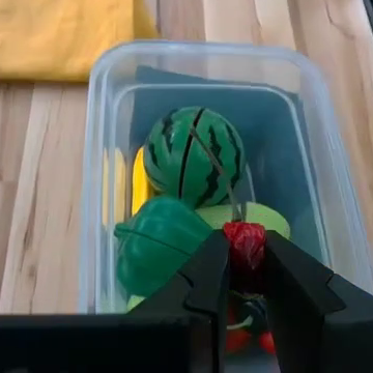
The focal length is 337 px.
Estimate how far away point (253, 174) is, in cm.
24.7
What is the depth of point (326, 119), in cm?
17.6
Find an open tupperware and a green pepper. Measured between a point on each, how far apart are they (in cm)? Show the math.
Open tupperware: at (321, 156), depth ≈ 17.7 cm
Green pepper: at (158, 247), depth ≈ 14.1 cm
Gap in the image plane ≈ 9.0 cm
Depth gap = 17.7 - 14.1 = 3.6 cm
Total distance = √(gap in the image plane² + depth gap²) = √(9.0² + 3.6²) = 9.7 cm
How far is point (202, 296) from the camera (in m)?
0.063
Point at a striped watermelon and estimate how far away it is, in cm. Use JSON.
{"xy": [194, 156], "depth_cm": 18.1}
